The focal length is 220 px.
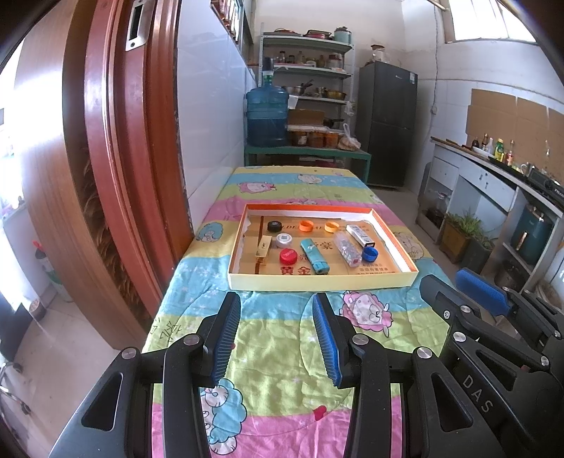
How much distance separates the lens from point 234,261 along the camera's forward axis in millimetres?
333

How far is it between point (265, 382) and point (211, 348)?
0.539ft

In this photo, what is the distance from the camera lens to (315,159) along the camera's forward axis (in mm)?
2000

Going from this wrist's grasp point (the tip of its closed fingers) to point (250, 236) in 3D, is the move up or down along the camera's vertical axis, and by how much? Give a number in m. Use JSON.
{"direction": "up", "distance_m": 0.045}

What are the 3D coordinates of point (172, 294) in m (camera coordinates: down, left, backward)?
(0.079, 0.156, -0.291)

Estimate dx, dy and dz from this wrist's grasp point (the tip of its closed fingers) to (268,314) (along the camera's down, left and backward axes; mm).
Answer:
(61, 12, -143)

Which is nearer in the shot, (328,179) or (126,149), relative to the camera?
(126,149)

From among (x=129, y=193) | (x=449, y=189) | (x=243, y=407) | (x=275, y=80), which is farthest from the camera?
(x=275, y=80)

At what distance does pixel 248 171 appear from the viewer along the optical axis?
2.695 feet

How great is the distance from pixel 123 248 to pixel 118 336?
477mm

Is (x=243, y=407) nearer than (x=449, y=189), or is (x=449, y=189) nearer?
(x=243, y=407)

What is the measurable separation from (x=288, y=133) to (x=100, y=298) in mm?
1310

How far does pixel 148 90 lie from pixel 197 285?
30.1 cm

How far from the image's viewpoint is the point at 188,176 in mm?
390

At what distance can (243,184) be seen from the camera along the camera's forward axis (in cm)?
68.2

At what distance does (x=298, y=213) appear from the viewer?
1.597 ft

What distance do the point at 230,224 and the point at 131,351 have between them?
40.9cm

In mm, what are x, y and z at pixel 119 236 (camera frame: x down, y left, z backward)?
(-9, 295, -328)

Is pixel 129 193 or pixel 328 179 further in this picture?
pixel 328 179

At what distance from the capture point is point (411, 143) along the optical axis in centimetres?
198.6

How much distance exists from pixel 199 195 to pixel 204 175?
0.196ft

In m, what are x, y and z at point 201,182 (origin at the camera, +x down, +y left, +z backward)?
(-0.135, 0.175, -0.467)

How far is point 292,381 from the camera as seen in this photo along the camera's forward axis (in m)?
0.198

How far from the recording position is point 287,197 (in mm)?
594

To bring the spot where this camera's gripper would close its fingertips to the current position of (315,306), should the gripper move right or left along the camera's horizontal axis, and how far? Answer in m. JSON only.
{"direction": "right", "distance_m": 0.020}

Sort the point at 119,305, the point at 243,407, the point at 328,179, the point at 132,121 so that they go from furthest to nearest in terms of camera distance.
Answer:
the point at 328,179 > the point at 119,305 > the point at 132,121 > the point at 243,407

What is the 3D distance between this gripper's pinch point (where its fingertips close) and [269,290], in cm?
18.2
